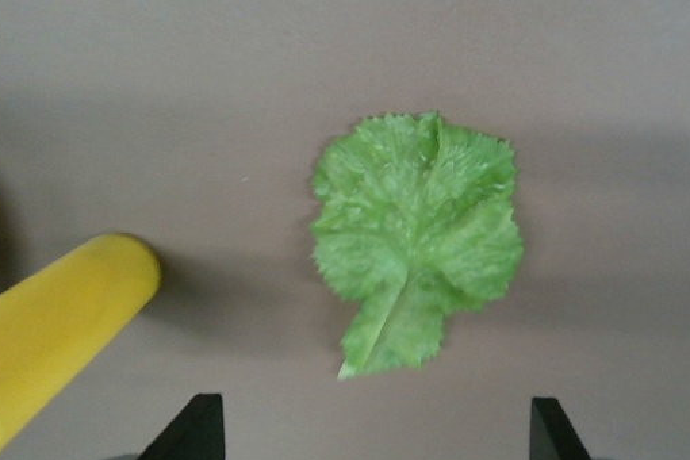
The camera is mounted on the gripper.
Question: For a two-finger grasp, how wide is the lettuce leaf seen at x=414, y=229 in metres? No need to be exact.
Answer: About 0.11 m across.

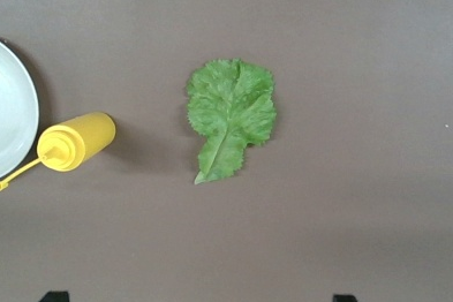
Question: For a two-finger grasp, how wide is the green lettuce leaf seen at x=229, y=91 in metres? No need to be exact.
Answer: About 0.11 m across.

